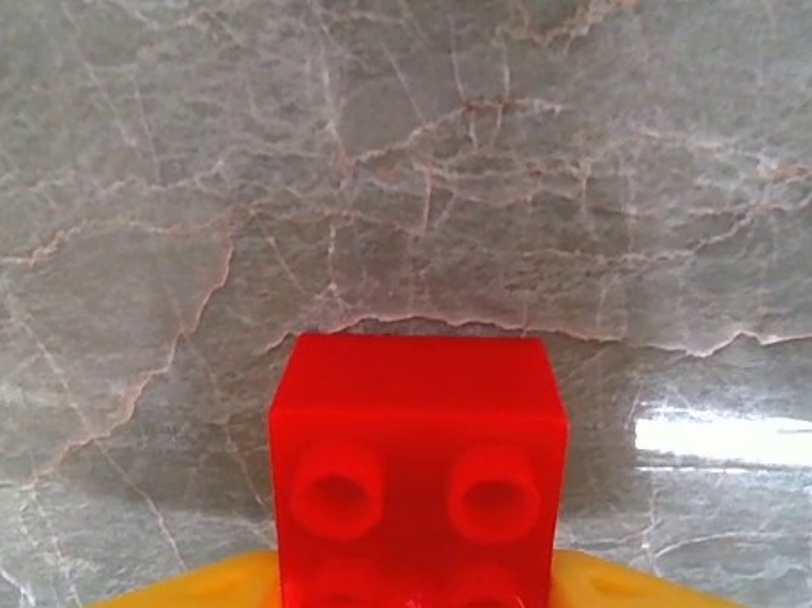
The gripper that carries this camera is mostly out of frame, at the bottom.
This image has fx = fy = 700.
fingertip-to-red brick at (416, 484) displacement	0 cm right, 2 cm up, 1 cm back
